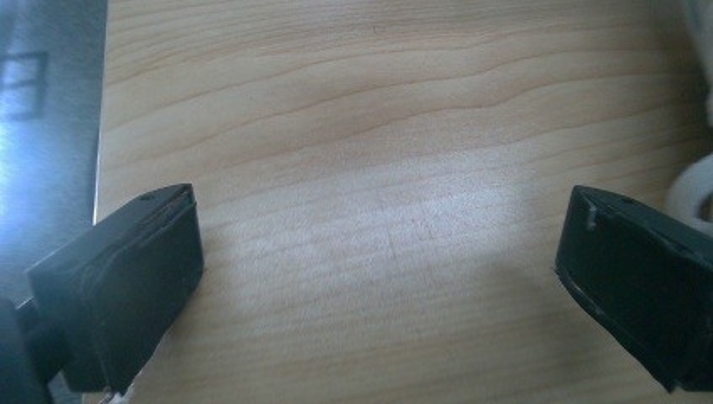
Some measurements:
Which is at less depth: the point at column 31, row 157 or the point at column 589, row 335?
I'd say the point at column 589, row 335.

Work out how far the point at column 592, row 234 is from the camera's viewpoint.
Roughly 7.5 cm.

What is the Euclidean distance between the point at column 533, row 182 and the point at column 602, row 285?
Around 5.0 cm, point to point.

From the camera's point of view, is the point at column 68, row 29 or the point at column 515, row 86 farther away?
The point at column 68, row 29.

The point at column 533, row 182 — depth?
It's about 11.8 cm away.

